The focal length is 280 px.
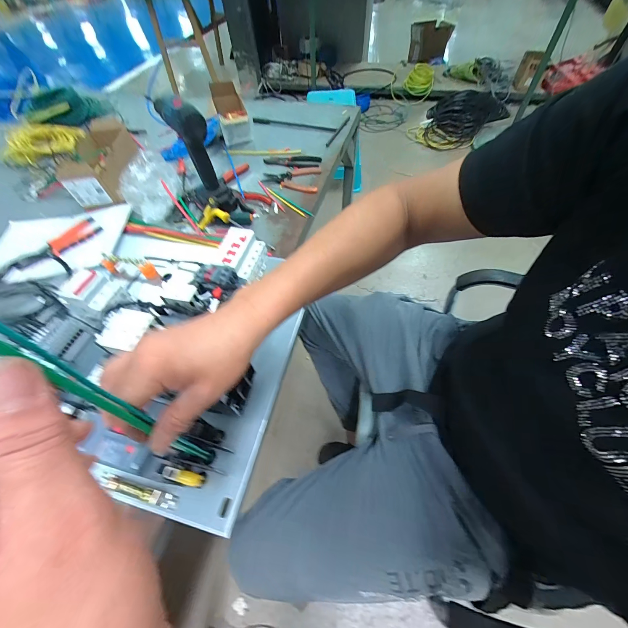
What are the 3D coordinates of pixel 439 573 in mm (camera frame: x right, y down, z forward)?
(158, 328, 360)

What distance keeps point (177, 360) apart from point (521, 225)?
33.2 centimetres

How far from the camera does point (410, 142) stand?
2.119m

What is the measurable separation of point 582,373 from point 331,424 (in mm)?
890

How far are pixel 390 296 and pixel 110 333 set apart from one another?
0.504 meters

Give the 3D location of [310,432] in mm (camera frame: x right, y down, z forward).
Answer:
(-11, 423, 1016)

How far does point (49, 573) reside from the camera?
9.0cm

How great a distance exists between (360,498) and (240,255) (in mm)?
419

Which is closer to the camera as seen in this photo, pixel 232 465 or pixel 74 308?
pixel 232 465

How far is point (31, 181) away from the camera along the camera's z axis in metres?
0.771

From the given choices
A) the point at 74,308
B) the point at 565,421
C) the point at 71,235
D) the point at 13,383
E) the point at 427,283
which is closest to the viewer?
the point at 13,383

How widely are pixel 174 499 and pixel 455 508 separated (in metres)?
0.359

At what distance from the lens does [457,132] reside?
86.53 inches

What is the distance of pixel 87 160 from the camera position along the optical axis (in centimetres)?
74.6

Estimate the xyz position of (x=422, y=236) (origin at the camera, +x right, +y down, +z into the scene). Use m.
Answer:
(0.136, -0.096, 0.356)

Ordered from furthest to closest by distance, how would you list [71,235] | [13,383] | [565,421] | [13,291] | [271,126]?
[271,126] → [71,235] → [13,291] → [565,421] → [13,383]

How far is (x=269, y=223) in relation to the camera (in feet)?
2.096

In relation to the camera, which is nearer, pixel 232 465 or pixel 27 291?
pixel 232 465

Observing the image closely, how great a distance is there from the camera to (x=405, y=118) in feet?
7.816

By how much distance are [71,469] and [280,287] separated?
7.75 inches

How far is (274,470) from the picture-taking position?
931mm

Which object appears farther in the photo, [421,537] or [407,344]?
[407,344]

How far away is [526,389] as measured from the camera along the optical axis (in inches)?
15.10
